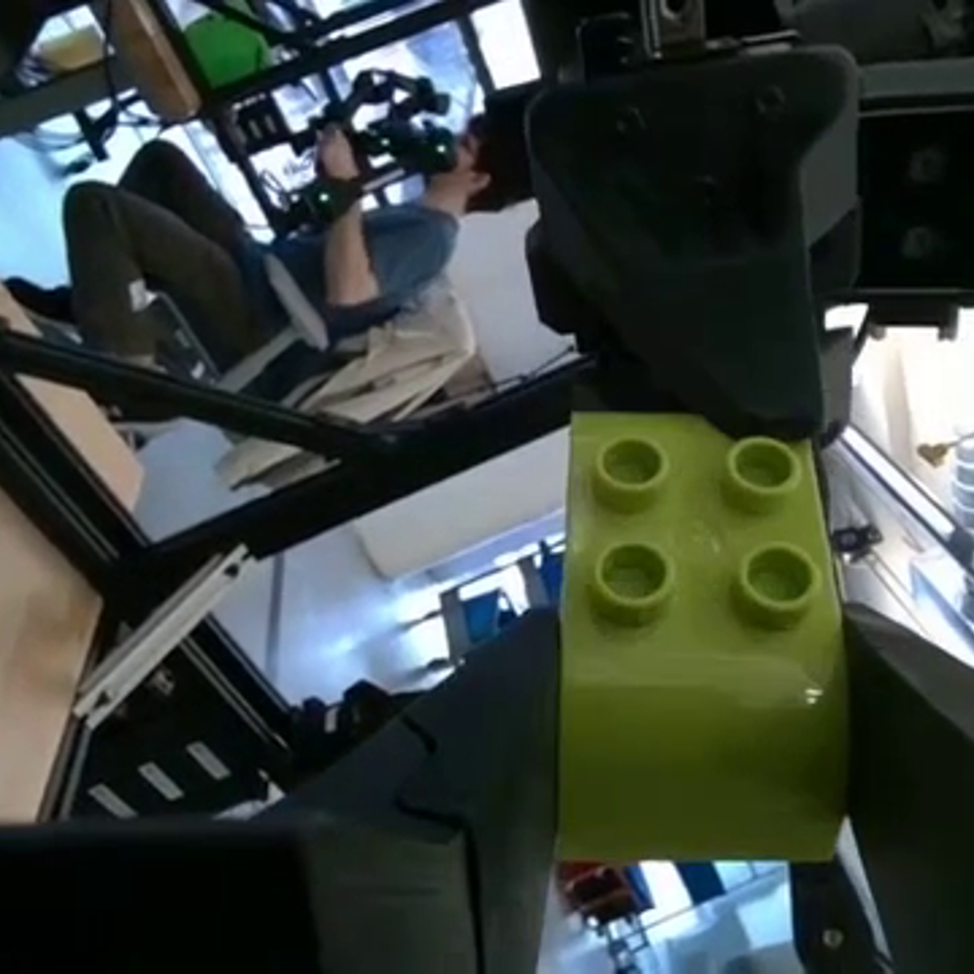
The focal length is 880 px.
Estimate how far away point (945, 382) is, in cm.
364.2
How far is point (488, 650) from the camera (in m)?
0.09
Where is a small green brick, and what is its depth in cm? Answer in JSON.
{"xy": [704, 650], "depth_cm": 9.3}
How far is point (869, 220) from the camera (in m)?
0.20
